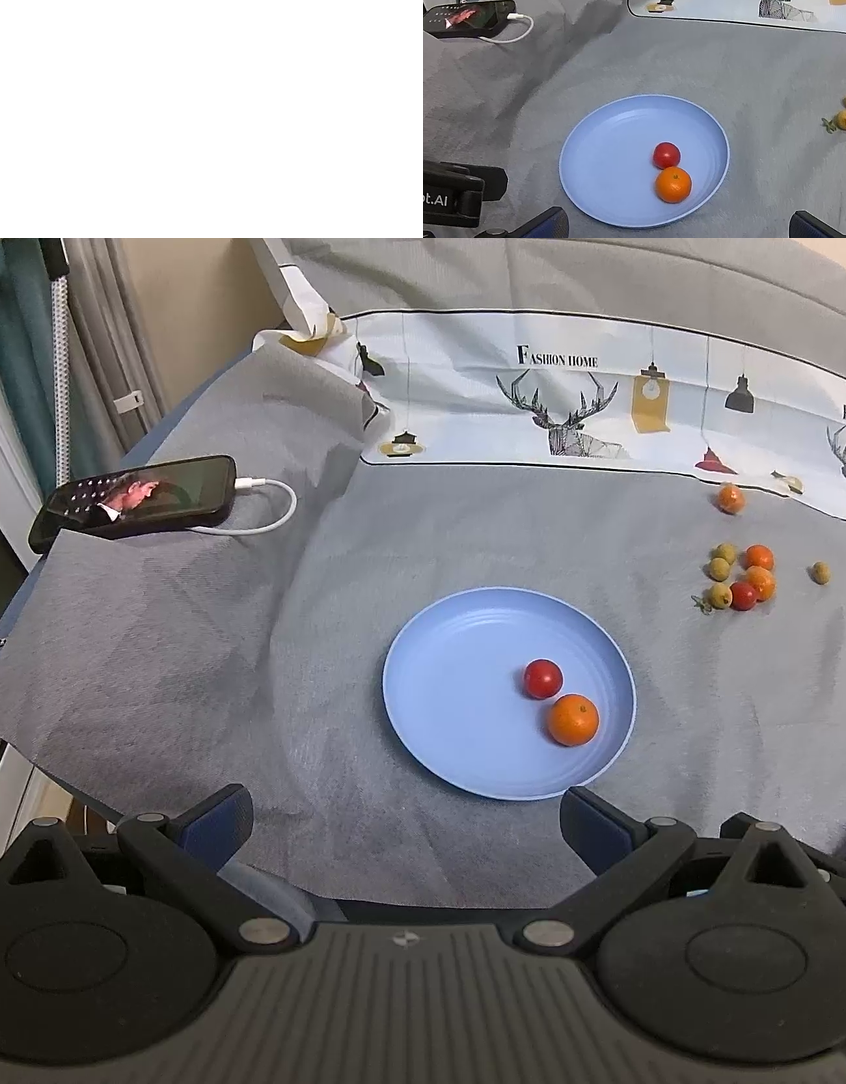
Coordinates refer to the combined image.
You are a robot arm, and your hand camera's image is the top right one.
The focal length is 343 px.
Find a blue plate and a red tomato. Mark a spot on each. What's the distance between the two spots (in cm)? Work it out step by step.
Blue plate: pixel (601, 154), depth ~ 41.7 cm
Red tomato: pixel (666, 155), depth ~ 39.0 cm
Difference in the image plane ~ 8.2 cm
Depth difference = 41.7 - 39.0 = 2.7 cm
Straight-line distance = sqrt(difference in the image plane**2 + depth difference**2) = sqrt(8.2**2 + 2.7**2) = 8.6 cm
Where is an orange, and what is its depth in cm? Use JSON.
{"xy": [673, 185], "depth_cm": 35.4}
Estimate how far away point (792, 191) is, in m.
0.36
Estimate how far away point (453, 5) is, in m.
0.41
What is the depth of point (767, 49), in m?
0.57
